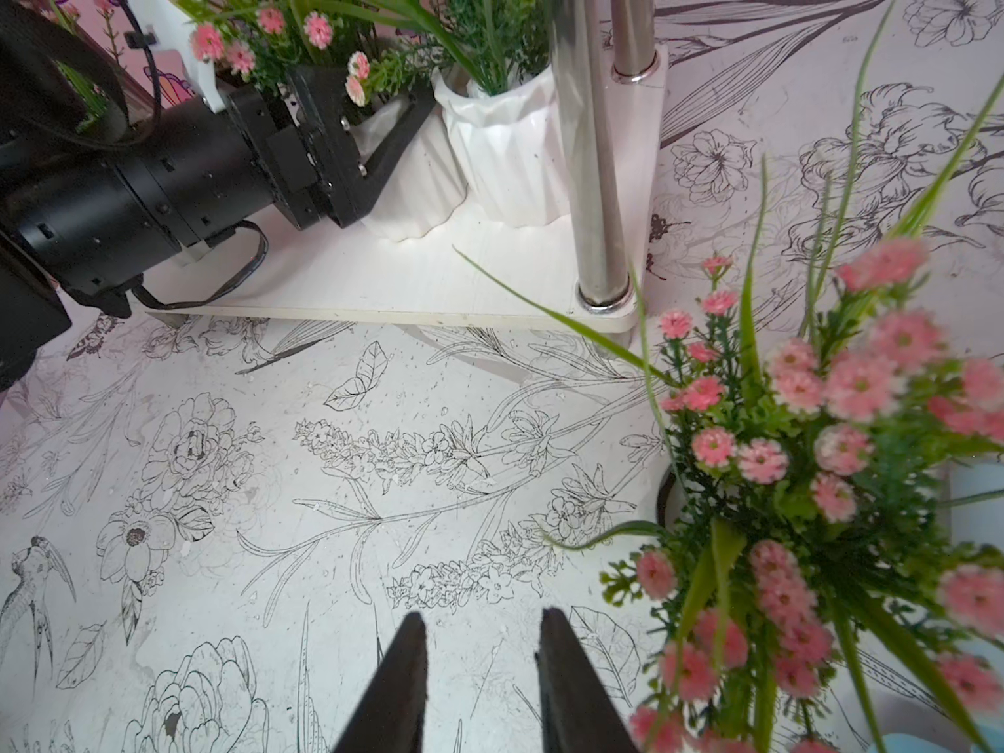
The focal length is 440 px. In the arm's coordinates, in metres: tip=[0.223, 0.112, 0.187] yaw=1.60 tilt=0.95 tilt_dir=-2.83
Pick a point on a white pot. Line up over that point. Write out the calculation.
White pot: at (502, 129)
Where the gripper would land: (599, 620)
Error right in the image ≈ -0.008 m
Error up in the image ≈ 0.210 m
Image right, in the arm's axes = (cos(yaw), sin(yaw)) = (cos(1.60), sin(1.60)) = (-0.029, 1.000)
Image up, in the arm's axes = (-sin(yaw), cos(yaw)) = (-1.000, -0.029)
Move = error right * image right + error up * image up = -0.008 * (-0.029, 1.000) + 0.210 * (-1.000, -0.029) = (-0.210, -0.014) m
New position = tip + move = (0.223, 0.112) + (-0.210, -0.014) = (0.013, 0.098) m
Length of the move = sqrt((-0.210)^2 + (-0.014)^2) = 0.210 m
Lined up to begin with (within 0.02 m)? 0.210 >= 0.02, so no
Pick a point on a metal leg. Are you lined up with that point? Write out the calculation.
Metal leg: at (577, 37)
Where the gripper would land: (599, 620)
Error right in the image ≈ 0.036 m (as if seen from straight overhead; perspective puts the point's pixel left of the landing spot)
Error up in the image ≈ 0.148 m
Image right, in the arm's axes = (cos(yaw), sin(yaw)) = (cos(1.60), sin(1.60)) = (-0.029, 1.000)
Image up, in the arm's axes = (-sin(yaw), cos(yaw)) = (-1.000, -0.029)
Move = error right * image right + error up * image up = 0.036 * (-0.029, 1.000) + 0.148 * (-1.000, -0.029) = (-0.149, 0.032) m
New position = tip + move = (0.223, 0.112) + (-0.149, 0.032) = (0.074, 0.144) m
Length of the move = sqrt((-0.149)^2 + 0.032^2) = 0.152 m
Lined up (within 0.02 m)? 0.152 >= 0.02, so no
